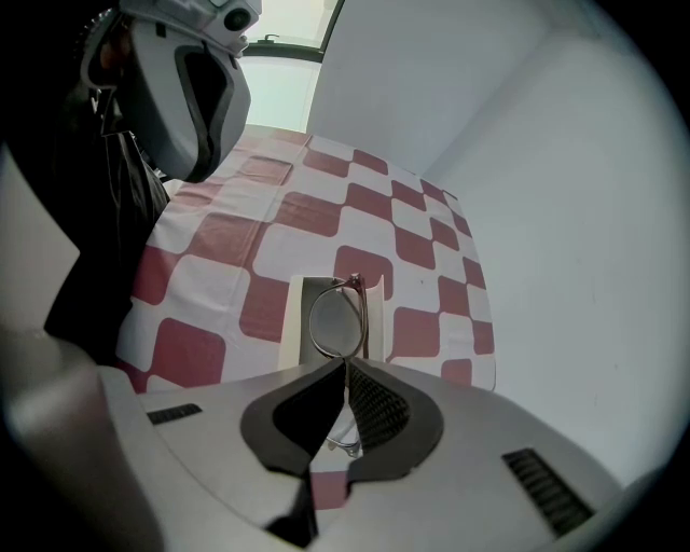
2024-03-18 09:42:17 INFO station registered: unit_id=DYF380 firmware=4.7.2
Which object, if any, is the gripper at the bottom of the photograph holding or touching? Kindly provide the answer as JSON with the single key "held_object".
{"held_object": "glasses"}
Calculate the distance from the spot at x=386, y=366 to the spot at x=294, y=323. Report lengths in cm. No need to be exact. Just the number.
9
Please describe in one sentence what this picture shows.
A gripper with black fingertips holds a pair of thin-framed glasses near a pale, open-topped container on a red and white checked cloth, with another gripper-like device visible at the upper left.
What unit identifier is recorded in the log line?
The recorded unit identifier is DYF380.
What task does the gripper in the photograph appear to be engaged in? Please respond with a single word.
Grasping
